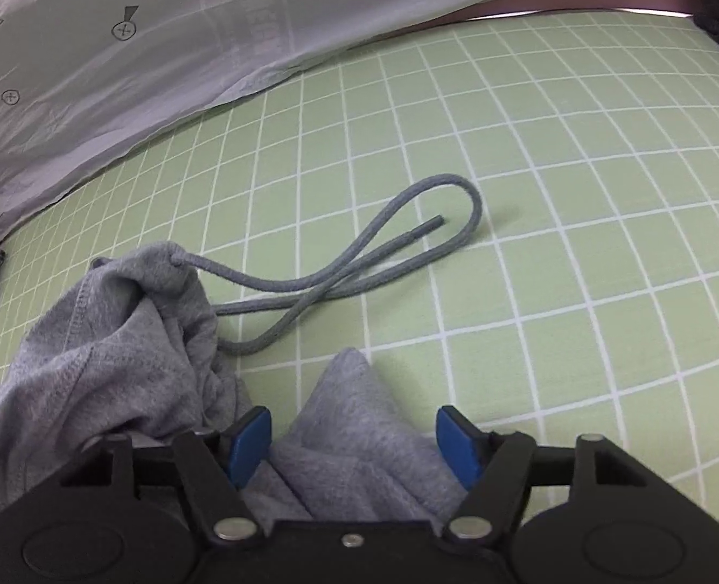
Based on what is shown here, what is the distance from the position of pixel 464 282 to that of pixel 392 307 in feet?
0.13

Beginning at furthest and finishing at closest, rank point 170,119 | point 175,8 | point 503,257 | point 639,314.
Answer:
point 170,119
point 175,8
point 503,257
point 639,314

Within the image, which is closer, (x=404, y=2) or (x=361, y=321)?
(x=361, y=321)

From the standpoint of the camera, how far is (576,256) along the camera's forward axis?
0.19 meters

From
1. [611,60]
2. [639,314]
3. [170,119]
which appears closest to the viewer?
[639,314]

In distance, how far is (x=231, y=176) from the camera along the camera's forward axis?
0.30 m

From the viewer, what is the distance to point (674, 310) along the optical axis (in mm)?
158

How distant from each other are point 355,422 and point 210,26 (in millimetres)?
382

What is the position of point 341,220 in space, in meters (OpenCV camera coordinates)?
(-0.011, -0.044, 0.245)

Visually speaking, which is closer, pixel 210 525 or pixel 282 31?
pixel 210 525

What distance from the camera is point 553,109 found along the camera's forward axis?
241 mm

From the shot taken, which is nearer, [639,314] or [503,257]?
[639,314]

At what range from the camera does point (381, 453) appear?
0.14 meters

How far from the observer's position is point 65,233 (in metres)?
0.38

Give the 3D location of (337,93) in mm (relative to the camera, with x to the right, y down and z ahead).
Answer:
(-19, -172, 316)

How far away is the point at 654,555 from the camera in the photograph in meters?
0.04

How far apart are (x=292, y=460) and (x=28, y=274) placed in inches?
18.13

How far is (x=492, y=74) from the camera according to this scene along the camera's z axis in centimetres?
27.6

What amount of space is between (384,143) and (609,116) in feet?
0.55

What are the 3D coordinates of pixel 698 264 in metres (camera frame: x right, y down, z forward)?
(0.188, -0.018, 0.163)

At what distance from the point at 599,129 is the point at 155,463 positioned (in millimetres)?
296

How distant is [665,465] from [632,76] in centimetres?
29.0

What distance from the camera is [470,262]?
8.10 inches
